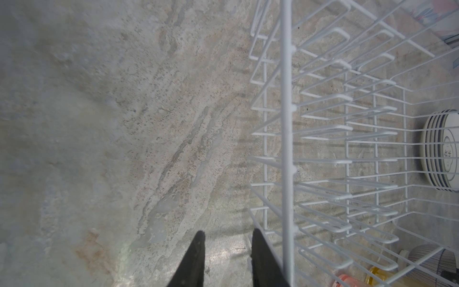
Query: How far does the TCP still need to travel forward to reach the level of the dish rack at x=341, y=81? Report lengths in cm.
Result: 22.8
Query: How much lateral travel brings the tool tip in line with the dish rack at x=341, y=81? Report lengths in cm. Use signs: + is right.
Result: +20.2
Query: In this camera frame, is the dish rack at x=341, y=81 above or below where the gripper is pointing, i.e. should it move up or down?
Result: up
